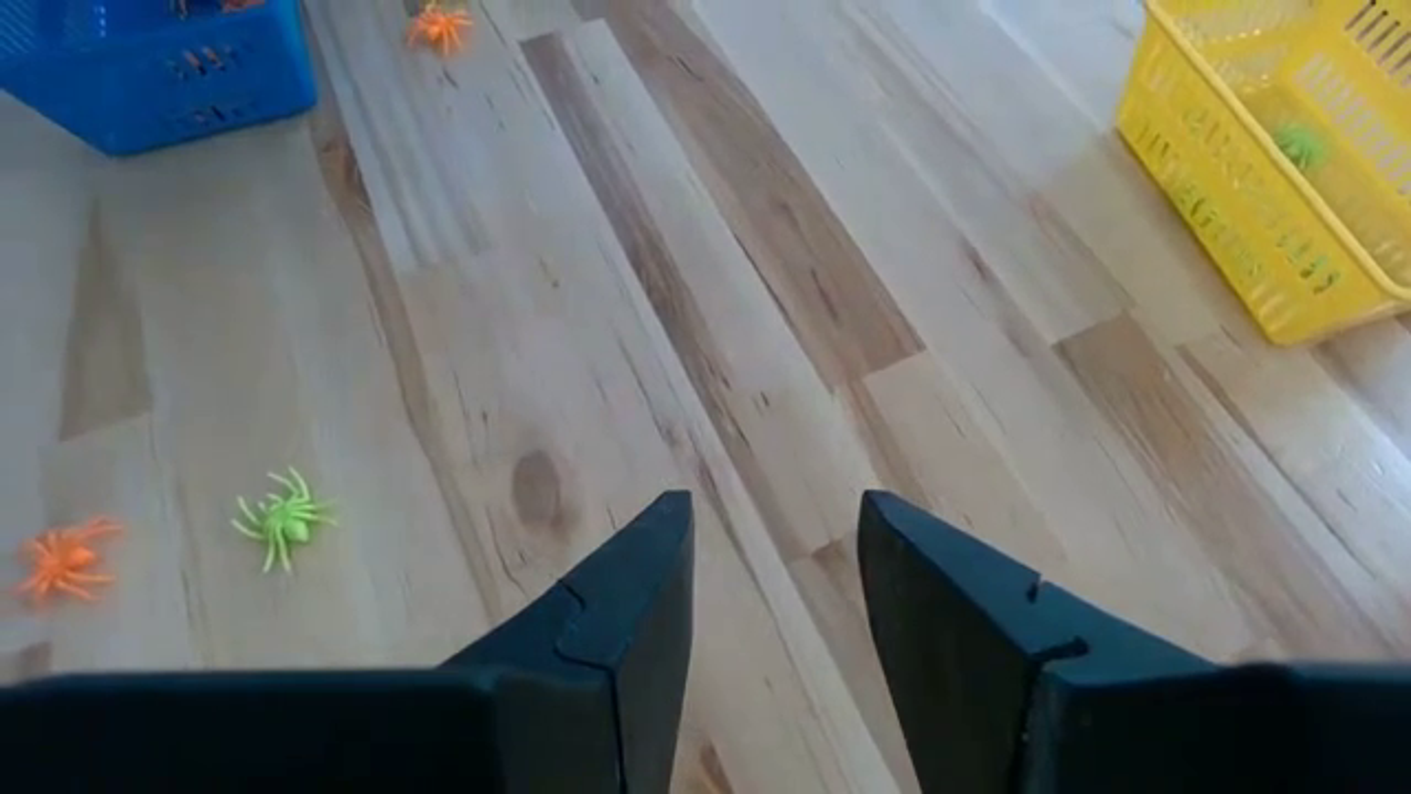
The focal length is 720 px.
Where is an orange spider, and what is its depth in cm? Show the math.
Position in the image: (60, 554)
Edge pixels: (66, 528), (72, 594)
Span in the image = sqrt((72 - 66)^2 + (594 - 528)^2) = 66 px
Physical span ≈ 2.3 cm
Depth = focal length * physical span / span in the image = 720 * 2.3 / 66 = 25.1 cm
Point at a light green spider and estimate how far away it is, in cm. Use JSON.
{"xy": [287, 517], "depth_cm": 24.0}
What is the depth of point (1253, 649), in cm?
22.7
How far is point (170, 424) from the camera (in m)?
0.26
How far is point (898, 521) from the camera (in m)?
0.09
